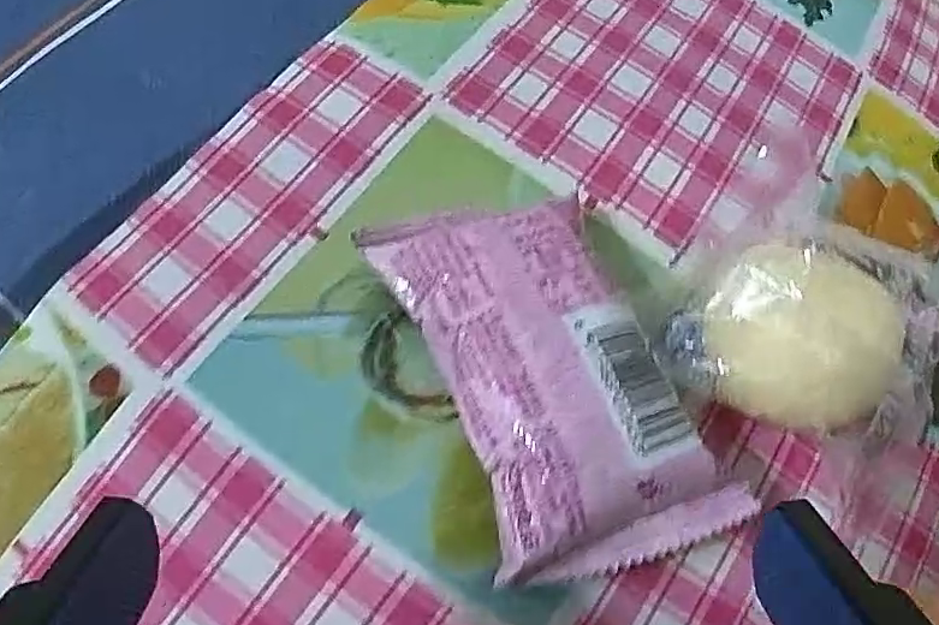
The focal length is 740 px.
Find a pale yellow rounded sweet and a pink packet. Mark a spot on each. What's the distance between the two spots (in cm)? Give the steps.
Pale yellow rounded sweet: at (798, 332), depth ≈ 16.8 cm
Pink packet: at (605, 478), depth ≈ 15.5 cm
Gap in the image plane ≈ 6.0 cm
Depth gap = 16.8 - 15.5 = 1.3 cm
Straight-line distance = sqrt(gap in the image plane^2 + depth gap^2) = sqrt(6.0^2 + 1.3^2) = 6.1 cm
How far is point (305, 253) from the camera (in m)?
0.211
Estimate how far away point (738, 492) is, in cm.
16.7
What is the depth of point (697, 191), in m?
0.232
